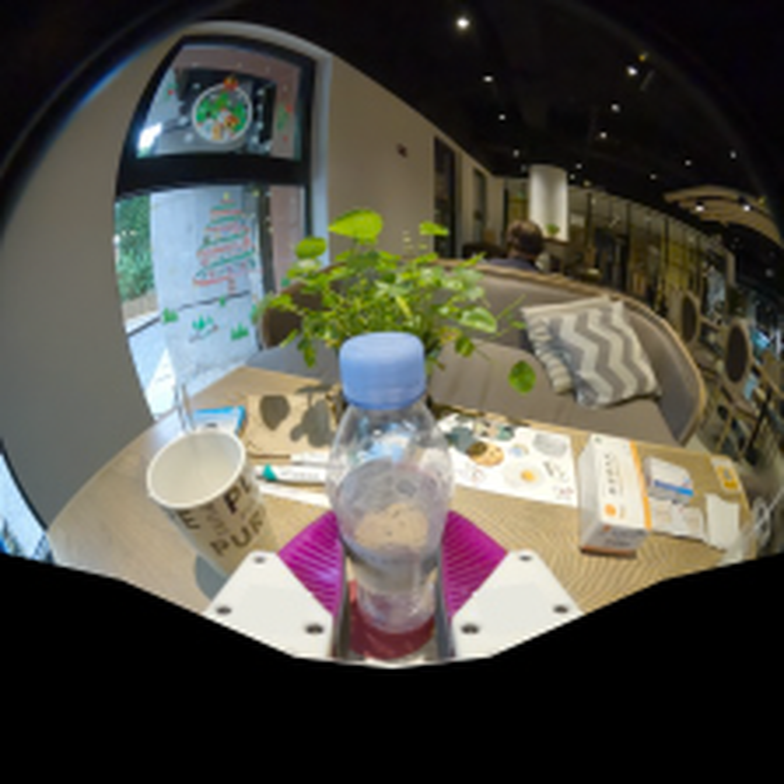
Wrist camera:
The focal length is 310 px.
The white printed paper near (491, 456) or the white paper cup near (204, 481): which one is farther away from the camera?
white printed paper
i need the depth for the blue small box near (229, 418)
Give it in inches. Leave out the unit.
16.2
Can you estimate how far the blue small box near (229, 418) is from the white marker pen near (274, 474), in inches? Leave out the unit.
5.4
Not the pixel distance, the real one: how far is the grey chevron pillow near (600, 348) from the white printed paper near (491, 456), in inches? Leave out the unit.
33.1
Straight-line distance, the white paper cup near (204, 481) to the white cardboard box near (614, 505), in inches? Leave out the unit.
15.8
